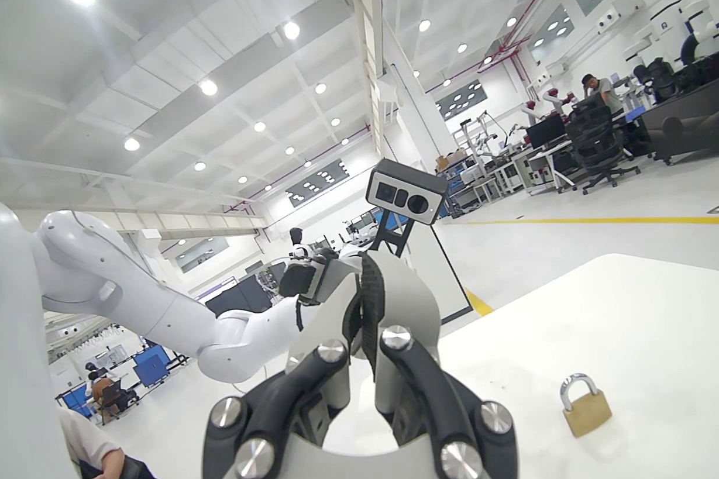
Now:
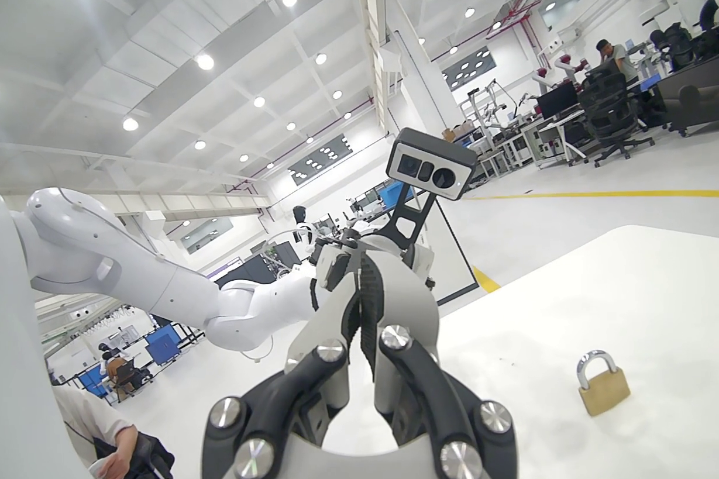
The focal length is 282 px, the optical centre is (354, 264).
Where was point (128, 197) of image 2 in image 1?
[125, 215]
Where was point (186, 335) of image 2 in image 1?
[175, 356]
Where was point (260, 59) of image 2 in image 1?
[262, 87]
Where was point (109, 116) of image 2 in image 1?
[110, 136]
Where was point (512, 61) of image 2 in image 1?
[502, 94]
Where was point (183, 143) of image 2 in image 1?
[184, 164]
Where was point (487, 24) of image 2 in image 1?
[478, 59]
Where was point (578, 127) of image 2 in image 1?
[566, 156]
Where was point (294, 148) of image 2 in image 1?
[292, 171]
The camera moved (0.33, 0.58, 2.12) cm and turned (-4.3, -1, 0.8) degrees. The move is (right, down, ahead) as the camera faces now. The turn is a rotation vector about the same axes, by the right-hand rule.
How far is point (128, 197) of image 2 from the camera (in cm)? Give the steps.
In image 1: (125, 215)
Lens distortion: too large to triangulate
Depth ≈ 501.1 cm
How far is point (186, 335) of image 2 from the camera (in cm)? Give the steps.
In image 1: (175, 356)
Lens distortion: too large to triangulate
Depth ≈ 568.0 cm
